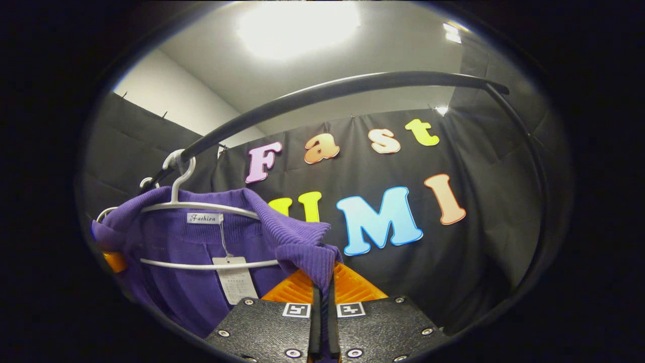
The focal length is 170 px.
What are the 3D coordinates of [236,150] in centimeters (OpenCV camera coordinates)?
(-70.8, -31.8, 114.8)

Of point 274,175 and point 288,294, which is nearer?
point 288,294

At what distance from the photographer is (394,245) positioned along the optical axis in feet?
1.92

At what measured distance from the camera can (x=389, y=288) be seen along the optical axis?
493 millimetres

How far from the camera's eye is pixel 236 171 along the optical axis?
3.422 feet

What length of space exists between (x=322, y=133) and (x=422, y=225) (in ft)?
2.86

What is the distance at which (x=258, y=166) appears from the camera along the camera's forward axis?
1024 millimetres

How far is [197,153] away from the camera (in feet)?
0.52

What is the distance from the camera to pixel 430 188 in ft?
2.19

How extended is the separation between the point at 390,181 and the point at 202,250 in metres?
0.79

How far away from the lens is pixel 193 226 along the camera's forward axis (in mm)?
157

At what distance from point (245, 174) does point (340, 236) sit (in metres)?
0.78

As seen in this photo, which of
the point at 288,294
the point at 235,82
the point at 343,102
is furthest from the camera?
the point at 343,102

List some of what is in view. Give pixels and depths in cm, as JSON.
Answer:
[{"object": "black metal clothes rail", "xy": [323, 93], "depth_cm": 11.7}]

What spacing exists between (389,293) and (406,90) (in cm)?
296.6

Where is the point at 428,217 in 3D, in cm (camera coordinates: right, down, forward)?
(47.5, 16.2, 60.3)

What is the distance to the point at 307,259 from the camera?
103 millimetres

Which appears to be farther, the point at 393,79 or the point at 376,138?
the point at 376,138
